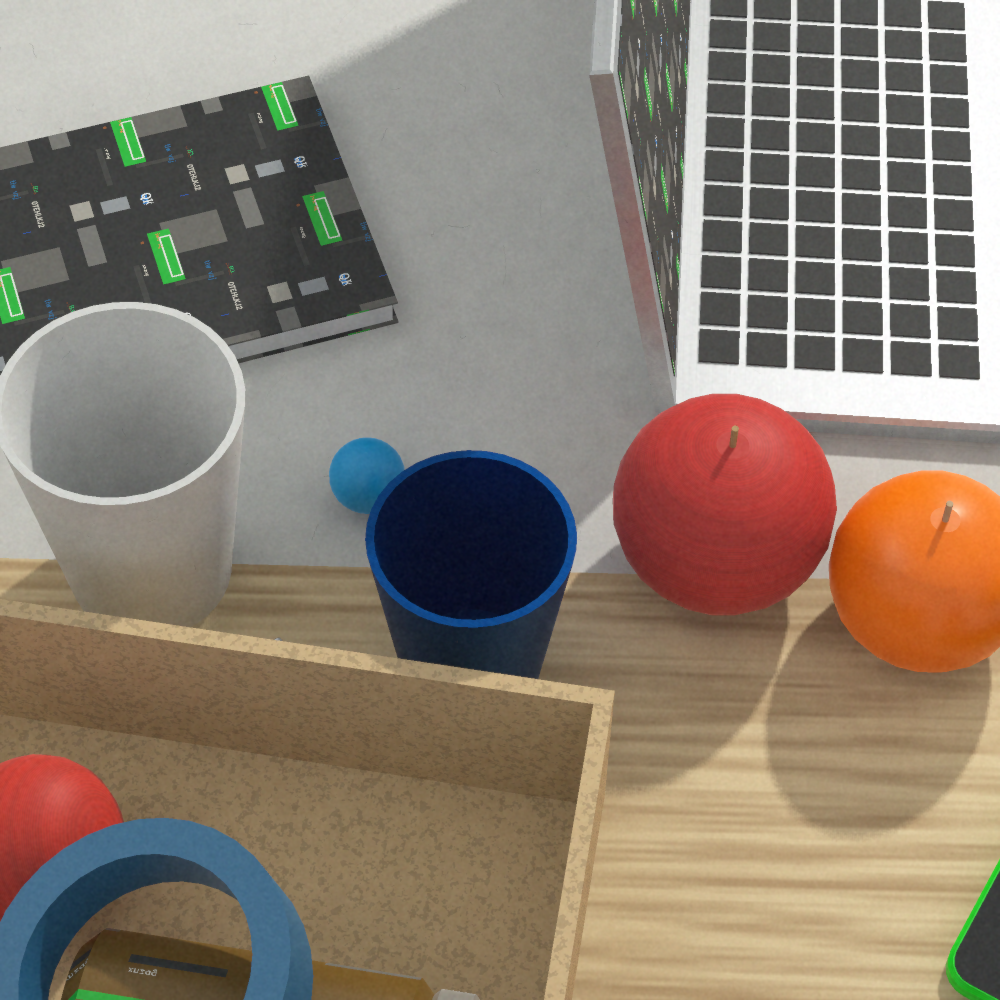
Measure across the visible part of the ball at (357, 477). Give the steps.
Real size ≈ 2.8 cm
Edge pixels: (339, 500), (385, 442)
Size in pixels = √((385 − 339)² + (500 − 442)²) = 74 px
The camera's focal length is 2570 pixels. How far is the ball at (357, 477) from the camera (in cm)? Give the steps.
Distance = focal length × real size ÷ size in pixels = 2570 × 2.8 ÷ 74 = 97.2 cm
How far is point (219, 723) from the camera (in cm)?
91.2
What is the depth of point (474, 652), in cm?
87.7
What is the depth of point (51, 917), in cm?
81.4
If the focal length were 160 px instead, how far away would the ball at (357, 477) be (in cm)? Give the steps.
Distance = focal length × real size ÷ size in pixels = 160 × 2.8 ÷ 74 = 6.1 cm
